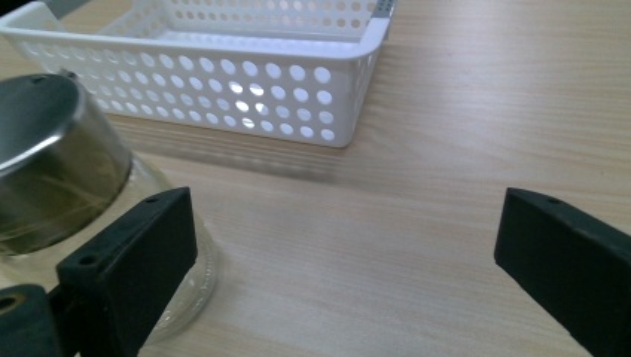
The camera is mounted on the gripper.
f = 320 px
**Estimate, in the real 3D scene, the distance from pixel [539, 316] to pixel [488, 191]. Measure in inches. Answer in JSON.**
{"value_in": 2.8}

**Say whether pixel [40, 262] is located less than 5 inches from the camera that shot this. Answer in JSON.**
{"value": true}

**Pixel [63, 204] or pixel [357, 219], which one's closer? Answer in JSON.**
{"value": "pixel [63, 204]"}

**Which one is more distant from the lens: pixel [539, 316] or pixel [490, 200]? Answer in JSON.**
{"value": "pixel [490, 200]"}

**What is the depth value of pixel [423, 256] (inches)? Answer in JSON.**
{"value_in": 6.6}

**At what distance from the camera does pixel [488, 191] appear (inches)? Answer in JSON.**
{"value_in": 7.5}

